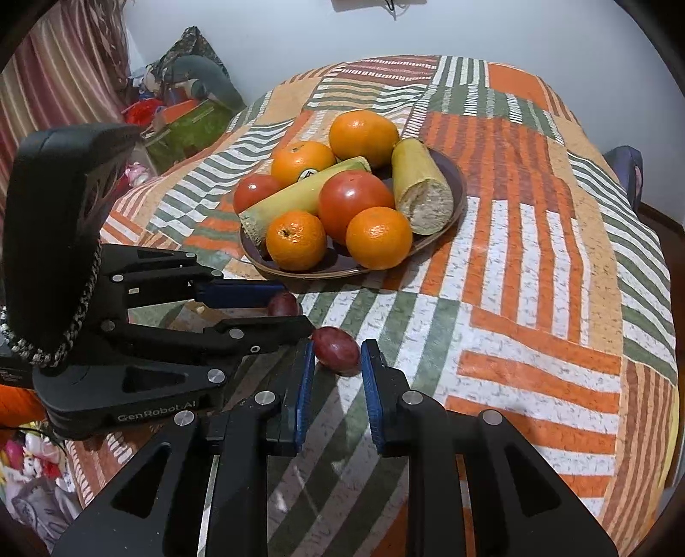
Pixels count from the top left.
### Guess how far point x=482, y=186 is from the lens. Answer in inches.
7.2 inches.

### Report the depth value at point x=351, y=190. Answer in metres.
0.147 metres.

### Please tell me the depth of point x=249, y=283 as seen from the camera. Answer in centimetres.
15.5 centimetres.

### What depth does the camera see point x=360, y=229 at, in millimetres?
131 millimetres.

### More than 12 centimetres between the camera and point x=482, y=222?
Yes.

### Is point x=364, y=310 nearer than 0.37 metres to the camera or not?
Yes.

